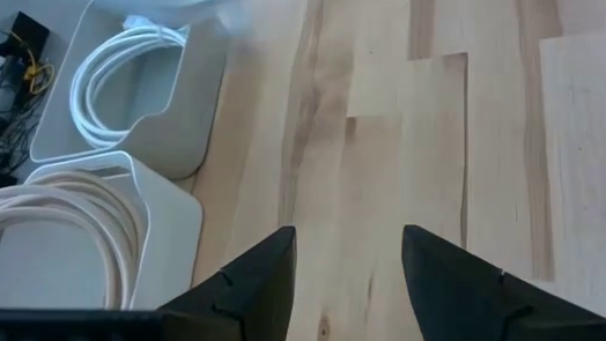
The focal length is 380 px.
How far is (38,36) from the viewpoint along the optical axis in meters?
2.799

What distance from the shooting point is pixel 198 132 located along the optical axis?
13.24 inches

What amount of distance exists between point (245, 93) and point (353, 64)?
0.349 feet

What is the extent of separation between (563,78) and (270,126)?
213 mm

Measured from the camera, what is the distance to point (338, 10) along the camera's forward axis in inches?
13.23

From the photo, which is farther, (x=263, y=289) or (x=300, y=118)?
(x=300, y=118)

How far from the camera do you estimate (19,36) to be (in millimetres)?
2676

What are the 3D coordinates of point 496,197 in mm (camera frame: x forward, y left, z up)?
(220, -115, -16)

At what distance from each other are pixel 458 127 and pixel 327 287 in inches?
5.38

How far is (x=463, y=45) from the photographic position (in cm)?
26.6

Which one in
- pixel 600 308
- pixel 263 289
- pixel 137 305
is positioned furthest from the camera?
pixel 137 305

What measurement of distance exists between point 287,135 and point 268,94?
0.170 feet

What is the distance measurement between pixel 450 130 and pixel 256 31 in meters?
0.225

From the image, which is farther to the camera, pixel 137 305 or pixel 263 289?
pixel 137 305

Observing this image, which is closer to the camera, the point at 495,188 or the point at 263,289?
the point at 263,289

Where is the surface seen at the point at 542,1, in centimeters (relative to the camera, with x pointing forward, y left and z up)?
(25.0, -16.3, 11.5)

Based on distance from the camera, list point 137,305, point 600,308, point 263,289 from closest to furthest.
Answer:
point 263,289 → point 600,308 → point 137,305

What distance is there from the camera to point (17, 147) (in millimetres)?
2376

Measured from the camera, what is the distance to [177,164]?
1.060 feet

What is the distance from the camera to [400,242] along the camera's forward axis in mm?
236

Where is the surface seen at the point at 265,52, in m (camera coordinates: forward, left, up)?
(0.360, 0.036, 0.113)

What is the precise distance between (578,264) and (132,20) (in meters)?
0.433

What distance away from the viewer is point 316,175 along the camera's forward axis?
0.284 meters
